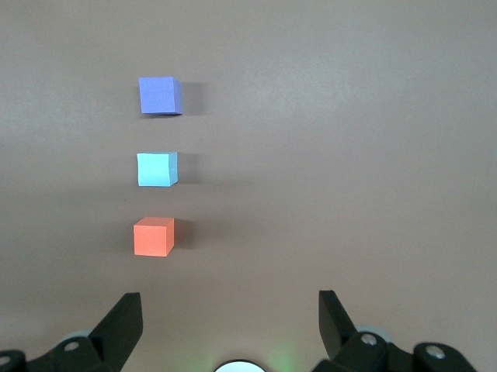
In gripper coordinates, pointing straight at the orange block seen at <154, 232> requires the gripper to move down.
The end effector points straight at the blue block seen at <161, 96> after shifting 140 mm to the left and 175 mm up.
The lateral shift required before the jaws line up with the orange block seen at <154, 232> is 168 mm to the left.
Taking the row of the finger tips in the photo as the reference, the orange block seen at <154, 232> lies above it.
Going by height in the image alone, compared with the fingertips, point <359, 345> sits lower.
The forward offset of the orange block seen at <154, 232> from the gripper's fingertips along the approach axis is 402 mm.
